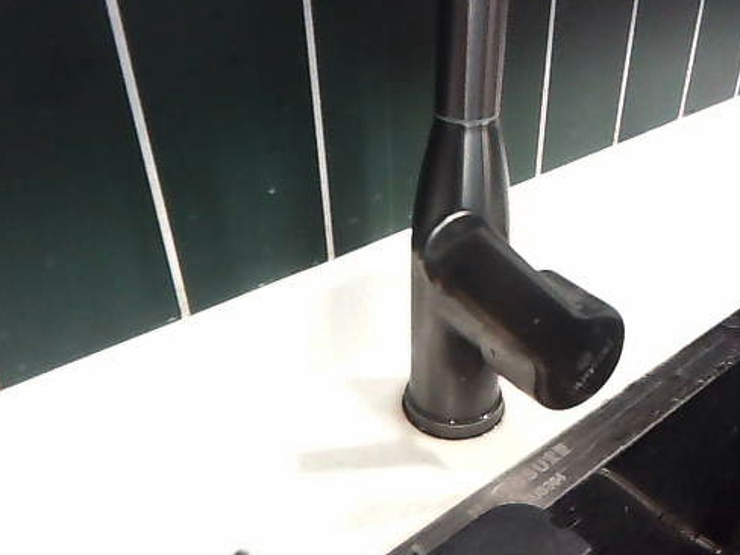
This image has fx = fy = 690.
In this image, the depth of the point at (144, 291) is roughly 28.7 cm.
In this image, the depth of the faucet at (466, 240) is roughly 25.6 cm.
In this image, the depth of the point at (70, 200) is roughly 25.5 cm.
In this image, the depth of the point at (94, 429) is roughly 28.5 cm.
